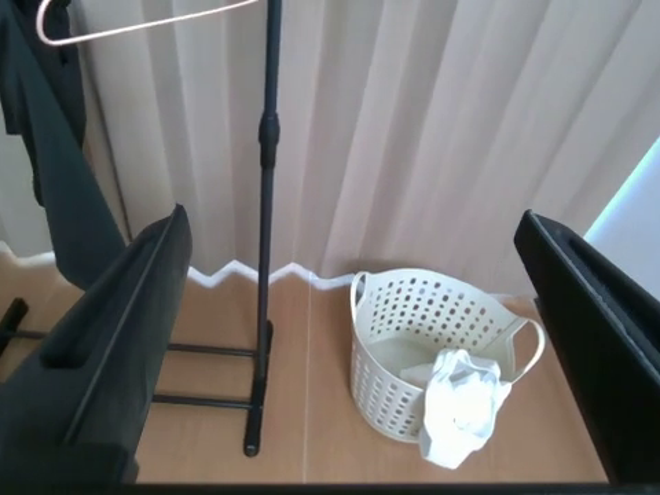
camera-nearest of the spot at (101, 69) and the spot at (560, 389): the spot at (101, 69)
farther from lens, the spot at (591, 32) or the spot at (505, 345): the spot at (505, 345)
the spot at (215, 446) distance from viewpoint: 1.12 meters
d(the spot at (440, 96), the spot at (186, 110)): 0.63 meters
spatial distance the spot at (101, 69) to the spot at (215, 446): 0.96 meters
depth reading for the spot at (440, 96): 1.07 meters
